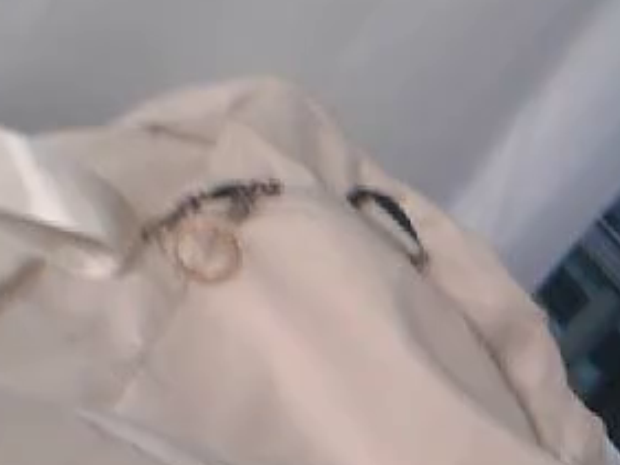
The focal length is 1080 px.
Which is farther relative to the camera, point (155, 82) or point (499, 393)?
point (155, 82)

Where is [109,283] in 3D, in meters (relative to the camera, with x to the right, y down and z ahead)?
(-0.092, 0.023, 0.498)

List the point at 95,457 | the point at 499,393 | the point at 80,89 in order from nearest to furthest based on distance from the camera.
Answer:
1. the point at 95,457
2. the point at 499,393
3. the point at 80,89

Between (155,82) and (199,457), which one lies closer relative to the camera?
(199,457)

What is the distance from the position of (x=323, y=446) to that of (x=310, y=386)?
0.027 m

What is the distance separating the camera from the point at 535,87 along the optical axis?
2.920ft

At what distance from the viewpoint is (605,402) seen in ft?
7.907

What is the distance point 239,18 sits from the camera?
74.2cm

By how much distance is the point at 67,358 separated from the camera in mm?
455

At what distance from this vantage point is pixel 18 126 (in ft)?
2.373

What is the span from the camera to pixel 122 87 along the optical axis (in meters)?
0.736

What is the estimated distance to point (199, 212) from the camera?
1.735 feet

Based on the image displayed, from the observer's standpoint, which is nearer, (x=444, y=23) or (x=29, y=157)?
(x=29, y=157)

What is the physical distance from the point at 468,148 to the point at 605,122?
0.120 metres

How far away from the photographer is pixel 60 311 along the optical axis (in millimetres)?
474

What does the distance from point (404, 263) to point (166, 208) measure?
12.7 centimetres

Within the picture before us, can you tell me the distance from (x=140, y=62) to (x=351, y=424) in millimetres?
363

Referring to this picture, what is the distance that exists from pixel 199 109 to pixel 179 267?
3.96 inches

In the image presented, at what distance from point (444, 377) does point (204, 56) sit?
37.0 cm

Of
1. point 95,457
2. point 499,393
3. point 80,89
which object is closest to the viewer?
point 95,457

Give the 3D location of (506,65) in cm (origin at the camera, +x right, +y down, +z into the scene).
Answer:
(15.5, -13.2, 86.5)

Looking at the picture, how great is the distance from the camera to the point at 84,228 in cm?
49.5

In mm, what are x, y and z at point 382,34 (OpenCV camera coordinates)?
(53, -144, 798)
